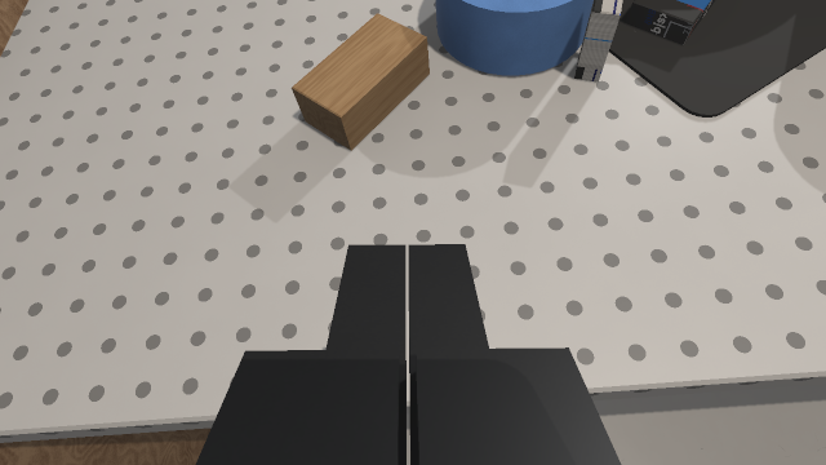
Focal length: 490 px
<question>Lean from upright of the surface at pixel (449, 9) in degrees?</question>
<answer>about 0°</answer>
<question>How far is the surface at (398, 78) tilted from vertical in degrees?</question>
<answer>about 0°</answer>
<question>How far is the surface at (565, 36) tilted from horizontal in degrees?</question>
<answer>about 90°</answer>
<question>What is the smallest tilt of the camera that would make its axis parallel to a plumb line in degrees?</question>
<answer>about 29°</answer>
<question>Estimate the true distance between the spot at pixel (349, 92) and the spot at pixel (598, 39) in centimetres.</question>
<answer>about 15.1 centimetres</answer>
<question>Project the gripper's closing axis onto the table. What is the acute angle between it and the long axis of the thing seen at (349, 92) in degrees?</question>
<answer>about 50°</answer>
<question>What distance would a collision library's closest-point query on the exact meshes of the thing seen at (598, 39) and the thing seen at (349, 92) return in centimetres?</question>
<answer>about 9.5 centimetres</answer>
